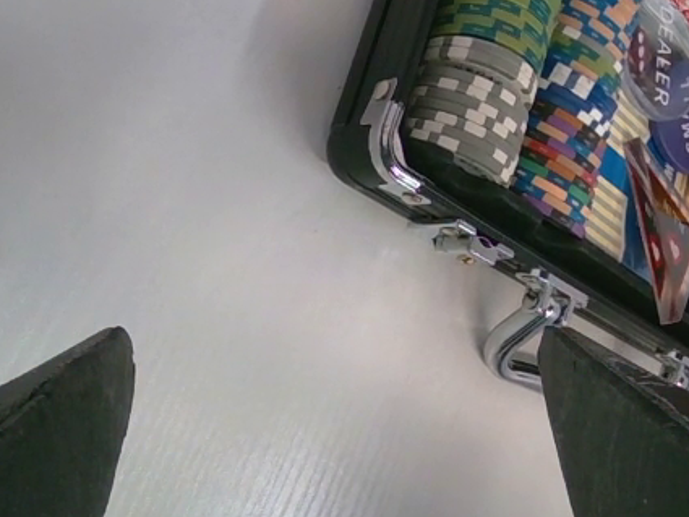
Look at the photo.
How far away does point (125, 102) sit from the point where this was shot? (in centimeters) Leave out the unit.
17.8
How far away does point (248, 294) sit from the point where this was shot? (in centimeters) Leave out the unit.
20.3
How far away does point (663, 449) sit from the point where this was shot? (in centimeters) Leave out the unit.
9.3
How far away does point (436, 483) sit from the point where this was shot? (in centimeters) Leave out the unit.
25.5
